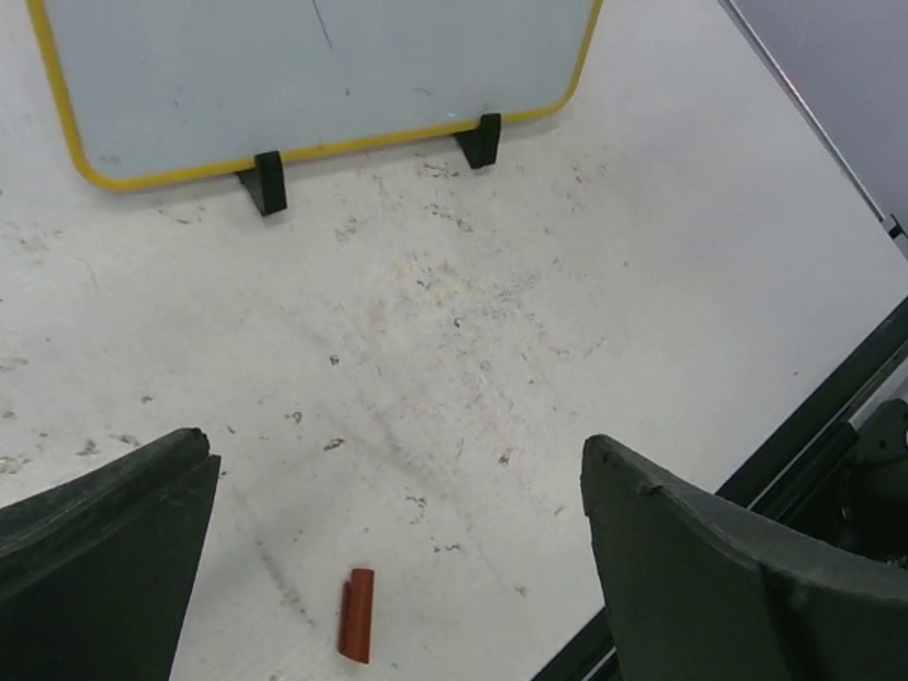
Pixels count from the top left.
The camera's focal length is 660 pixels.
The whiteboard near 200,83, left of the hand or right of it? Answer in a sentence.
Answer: In the photo, the whiteboard near 200,83 is found to the left of the gripper.
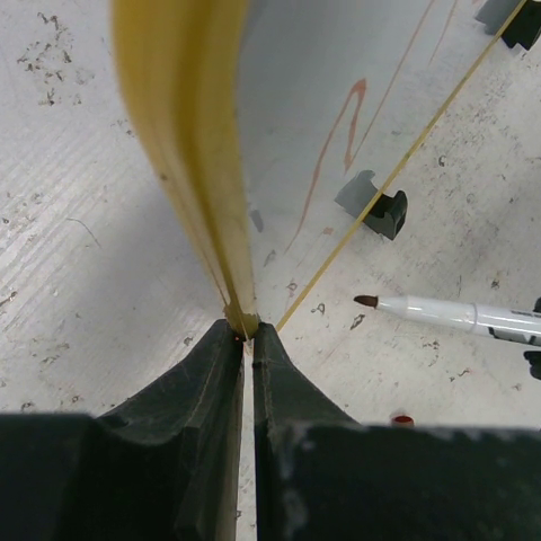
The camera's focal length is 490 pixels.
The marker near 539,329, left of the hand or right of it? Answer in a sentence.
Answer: In the photo, the marker near 539,329 is found to the right of the gripper.
